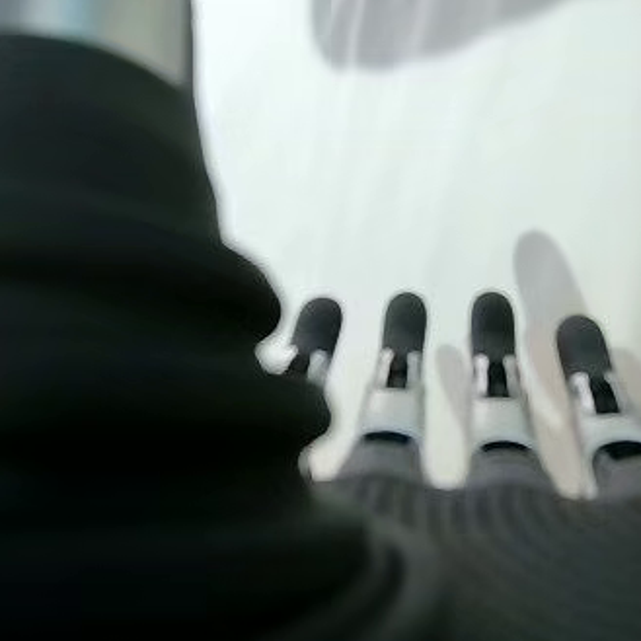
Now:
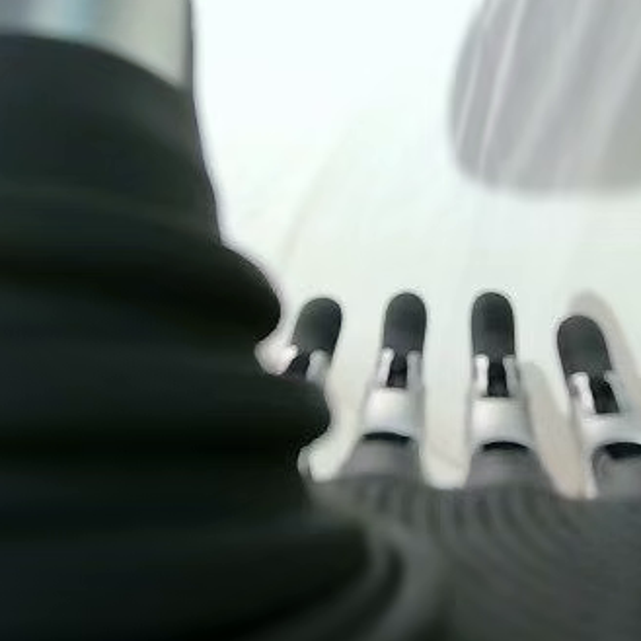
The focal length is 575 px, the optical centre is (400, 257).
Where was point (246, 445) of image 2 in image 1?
on the gripper
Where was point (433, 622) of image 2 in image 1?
on the gripper
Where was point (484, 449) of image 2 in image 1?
on the gripper
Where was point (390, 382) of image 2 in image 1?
on the gripper
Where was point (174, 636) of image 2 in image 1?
on the gripper
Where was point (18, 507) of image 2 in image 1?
on the gripper
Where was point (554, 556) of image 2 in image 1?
on the gripper
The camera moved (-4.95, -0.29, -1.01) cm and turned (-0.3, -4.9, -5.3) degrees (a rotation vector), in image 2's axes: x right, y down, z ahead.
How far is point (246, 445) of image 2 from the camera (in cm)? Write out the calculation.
Same point in image 1: it moves with the camera, so can't triangulate
Estimated depth ≈ 6.0 cm
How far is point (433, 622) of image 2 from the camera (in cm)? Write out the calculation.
Same point in image 1: it moves with the camera, so can't triangulate
Estimated depth ≈ 5.5 cm
